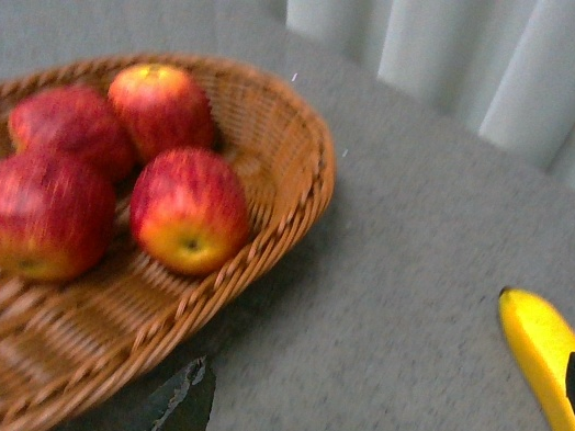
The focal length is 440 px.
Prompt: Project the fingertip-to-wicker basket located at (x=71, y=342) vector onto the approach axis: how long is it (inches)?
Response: 4.3

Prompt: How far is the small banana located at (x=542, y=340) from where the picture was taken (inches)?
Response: 10.3

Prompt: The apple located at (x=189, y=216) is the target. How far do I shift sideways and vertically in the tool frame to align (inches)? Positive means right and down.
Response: -3.5, 0.9

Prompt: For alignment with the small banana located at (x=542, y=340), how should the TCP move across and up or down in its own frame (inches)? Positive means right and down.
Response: 4.4, 3.9

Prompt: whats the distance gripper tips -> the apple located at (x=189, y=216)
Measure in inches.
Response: 6.6

